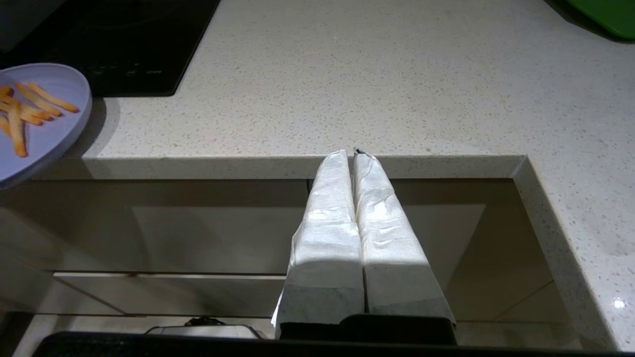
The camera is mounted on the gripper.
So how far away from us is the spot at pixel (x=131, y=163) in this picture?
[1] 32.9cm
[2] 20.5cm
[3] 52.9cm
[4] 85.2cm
2
